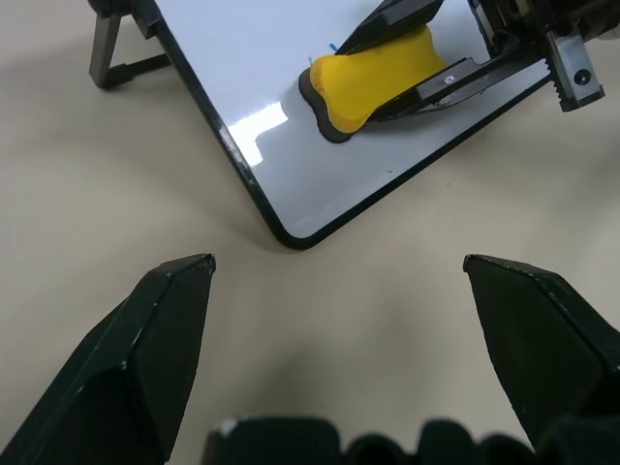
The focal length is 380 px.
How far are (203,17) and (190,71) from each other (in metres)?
0.03

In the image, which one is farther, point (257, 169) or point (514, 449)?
point (257, 169)

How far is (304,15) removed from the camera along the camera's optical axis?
7.07 inches

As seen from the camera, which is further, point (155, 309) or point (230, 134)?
point (230, 134)

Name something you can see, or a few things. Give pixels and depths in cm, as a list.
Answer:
- drawings (331, 46): 18.5 cm

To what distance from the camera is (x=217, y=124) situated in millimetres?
157

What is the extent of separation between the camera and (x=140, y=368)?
0.200 feet

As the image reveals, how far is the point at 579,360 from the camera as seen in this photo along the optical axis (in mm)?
63

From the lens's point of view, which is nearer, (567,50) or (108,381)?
(108,381)

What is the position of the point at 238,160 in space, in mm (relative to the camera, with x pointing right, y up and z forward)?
(-29, 31, 158)

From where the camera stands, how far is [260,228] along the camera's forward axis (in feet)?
0.57

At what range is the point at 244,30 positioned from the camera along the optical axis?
165 mm

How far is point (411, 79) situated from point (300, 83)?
50 mm

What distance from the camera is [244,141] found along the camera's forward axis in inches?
6.31

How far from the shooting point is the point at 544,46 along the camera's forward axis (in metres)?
0.15

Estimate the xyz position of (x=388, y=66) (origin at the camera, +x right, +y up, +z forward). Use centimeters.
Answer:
(3.5, 7.6, 17.0)

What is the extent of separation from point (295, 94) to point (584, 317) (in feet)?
0.47

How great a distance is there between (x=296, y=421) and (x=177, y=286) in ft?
0.12
